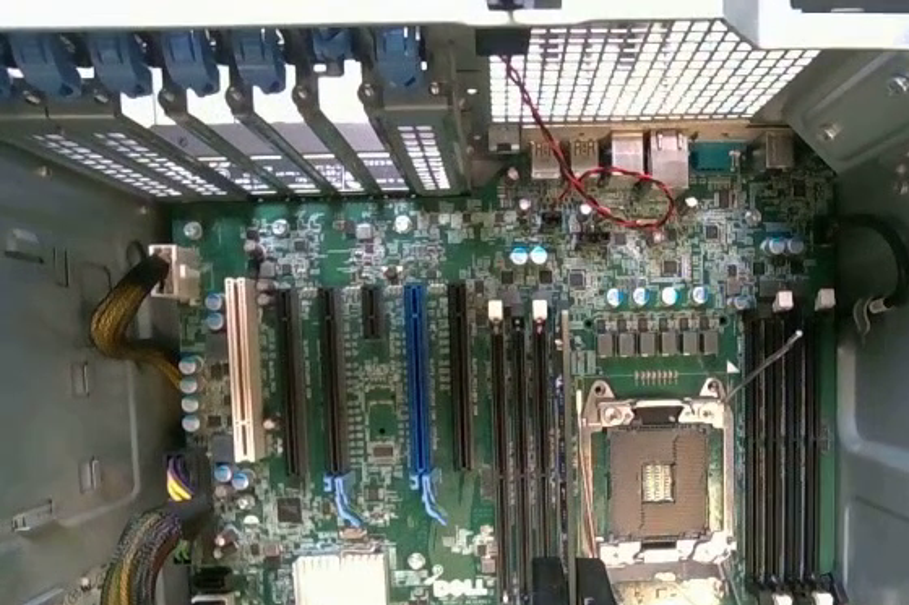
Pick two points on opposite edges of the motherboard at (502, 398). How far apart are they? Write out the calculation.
True size ≈ 31.8 cm
Endpoints: (182, 398), (833, 398)
Size in the image = 833 - 182 = 651 px
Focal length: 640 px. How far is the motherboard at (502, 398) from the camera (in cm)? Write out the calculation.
Distance from the camera = focal length × true size / size in the image = 640 × 31.8 / 651 = 31.3 cm
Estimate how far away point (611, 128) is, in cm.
27.6
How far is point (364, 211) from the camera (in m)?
0.307
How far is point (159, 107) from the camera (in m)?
0.201
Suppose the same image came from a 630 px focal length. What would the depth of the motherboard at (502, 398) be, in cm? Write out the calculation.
Distance from the camera = focal length × true size / size in the image = 630 × 31.8 / 651 = 30.8 cm
